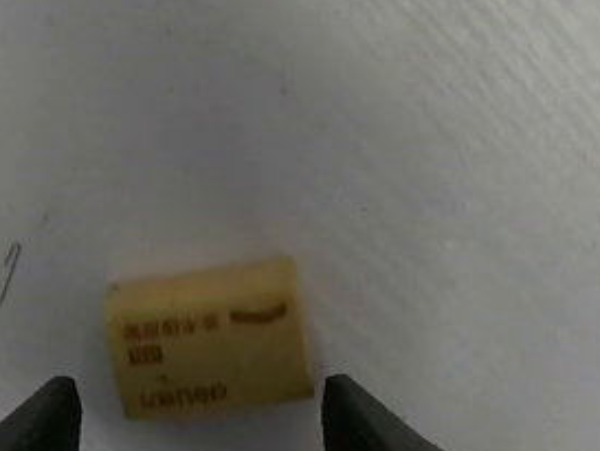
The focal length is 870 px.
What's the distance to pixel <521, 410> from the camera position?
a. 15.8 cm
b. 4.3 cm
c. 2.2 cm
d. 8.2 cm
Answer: a
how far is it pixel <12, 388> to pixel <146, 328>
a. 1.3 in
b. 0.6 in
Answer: a
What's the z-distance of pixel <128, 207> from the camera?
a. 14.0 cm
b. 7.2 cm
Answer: a
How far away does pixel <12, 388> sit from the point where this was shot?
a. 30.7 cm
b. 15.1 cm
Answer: b
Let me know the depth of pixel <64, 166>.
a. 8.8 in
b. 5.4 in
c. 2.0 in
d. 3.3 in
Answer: b
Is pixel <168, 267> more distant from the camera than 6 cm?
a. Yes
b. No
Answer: a
